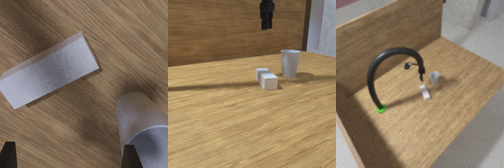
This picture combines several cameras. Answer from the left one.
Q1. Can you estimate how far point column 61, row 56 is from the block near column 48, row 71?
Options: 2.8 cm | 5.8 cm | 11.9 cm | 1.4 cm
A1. 2.8 cm

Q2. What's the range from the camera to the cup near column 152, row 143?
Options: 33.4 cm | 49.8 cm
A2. 33.4 cm

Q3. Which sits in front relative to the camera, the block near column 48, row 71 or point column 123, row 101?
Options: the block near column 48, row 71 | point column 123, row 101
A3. the block near column 48, row 71

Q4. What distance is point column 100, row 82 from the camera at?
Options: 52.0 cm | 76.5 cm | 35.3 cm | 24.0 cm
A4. 35.3 cm

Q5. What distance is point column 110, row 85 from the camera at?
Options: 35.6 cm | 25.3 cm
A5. 35.6 cm

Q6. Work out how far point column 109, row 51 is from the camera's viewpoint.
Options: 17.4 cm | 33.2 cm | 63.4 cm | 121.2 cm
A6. 33.2 cm

